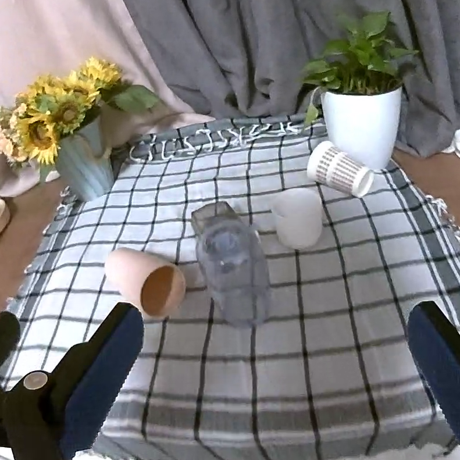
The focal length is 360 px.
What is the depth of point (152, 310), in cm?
41.6
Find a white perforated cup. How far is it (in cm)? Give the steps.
Location: (339, 167)
Opposite edges: (310, 155), (370, 187)
Size in pixels = sqrt((370 - 310)^2 + (187 - 155)^2) = 68 px
Physical size ≈ 11.2 cm
Distance from the camera = focal length * physical size / size in pixels = 360 * 11.2 / 68 = 59.3 cm
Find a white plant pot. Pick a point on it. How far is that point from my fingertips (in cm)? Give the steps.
Where the fingertips would meet: pixel (277, 304), depth ≈ 12.9 cm
White plant pot: pixel (362, 126), depth ≈ 55.8 cm
Forward = object depth - fingertip depth = 55.8 - 12.9 = 42.9 cm
Right of the fingertips ≈ 14.0 cm
Down from the fingertips ≈ -16.5 cm
Straight-line distance = sqrt(forward^2 + right^2 + down^2) = sqrt(42.9^2 + 14.0^2 + (-16.5)^2) = 48.0 cm
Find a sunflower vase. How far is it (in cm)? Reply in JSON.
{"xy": [84, 162], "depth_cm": 63.3}
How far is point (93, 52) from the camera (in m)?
0.637
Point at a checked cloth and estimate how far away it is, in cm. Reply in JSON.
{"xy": [327, 364], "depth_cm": 35.4}
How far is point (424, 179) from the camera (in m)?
0.592
